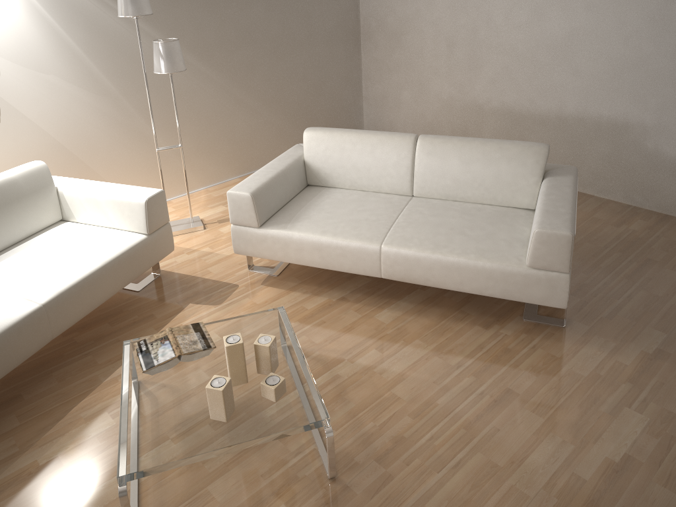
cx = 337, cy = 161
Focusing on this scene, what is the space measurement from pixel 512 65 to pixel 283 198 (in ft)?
7.27

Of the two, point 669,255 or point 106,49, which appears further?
point 106,49

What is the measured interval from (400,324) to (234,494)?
45.6 inches

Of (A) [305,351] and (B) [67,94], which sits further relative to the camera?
(B) [67,94]

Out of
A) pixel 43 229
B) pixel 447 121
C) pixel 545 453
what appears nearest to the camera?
pixel 545 453

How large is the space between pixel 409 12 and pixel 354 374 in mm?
3427

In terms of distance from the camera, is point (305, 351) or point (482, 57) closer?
point (305, 351)

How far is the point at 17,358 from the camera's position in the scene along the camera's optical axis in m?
2.42

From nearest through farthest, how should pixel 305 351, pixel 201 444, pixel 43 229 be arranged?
1. pixel 201 444
2. pixel 305 351
3. pixel 43 229

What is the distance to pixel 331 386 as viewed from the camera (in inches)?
98.4

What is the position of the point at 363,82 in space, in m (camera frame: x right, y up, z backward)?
(0.25, 0.78, -5.73)

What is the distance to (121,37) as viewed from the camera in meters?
4.03

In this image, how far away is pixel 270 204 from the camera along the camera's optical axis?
10.7 feet

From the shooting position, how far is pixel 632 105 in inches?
153

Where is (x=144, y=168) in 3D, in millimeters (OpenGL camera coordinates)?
(-1455, -53, -4357)

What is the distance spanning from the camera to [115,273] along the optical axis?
290cm

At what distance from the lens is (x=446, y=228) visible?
299 cm

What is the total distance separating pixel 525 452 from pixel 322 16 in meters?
3.99

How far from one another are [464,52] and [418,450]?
3.36m

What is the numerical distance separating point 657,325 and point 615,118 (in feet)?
5.47

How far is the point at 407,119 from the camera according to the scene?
5.43 meters

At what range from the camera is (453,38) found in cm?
482

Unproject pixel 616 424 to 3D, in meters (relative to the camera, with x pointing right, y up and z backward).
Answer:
(1.08, -1.02, -2.23)
